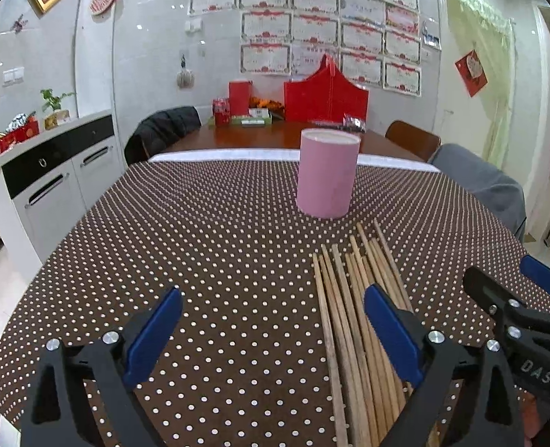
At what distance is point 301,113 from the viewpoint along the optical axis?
1056mm

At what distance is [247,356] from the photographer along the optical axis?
156 mm

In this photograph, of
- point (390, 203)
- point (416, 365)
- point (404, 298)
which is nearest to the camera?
point (416, 365)

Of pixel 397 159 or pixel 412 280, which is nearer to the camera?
pixel 412 280

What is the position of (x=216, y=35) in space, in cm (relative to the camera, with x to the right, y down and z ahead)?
(-31.4, -102.6, 94.7)

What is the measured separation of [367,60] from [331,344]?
143.2 centimetres

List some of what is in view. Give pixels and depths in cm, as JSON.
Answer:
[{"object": "chopsticks", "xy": [350, 311], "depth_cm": 18.9}, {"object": "pink cup", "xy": [327, 174], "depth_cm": 29.1}]

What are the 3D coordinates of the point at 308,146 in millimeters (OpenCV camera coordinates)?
(43, -98, 286)

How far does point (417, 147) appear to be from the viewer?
872 millimetres

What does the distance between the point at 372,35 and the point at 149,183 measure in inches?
54.79

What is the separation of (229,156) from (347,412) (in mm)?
537

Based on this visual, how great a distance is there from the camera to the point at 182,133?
87.7cm

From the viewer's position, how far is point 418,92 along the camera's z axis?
1.110 m

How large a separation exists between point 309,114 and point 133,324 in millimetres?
1157

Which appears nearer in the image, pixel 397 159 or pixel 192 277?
pixel 192 277

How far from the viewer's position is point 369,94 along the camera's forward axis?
1142mm

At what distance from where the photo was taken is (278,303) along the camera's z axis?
0.202m

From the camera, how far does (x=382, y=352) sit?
153 millimetres
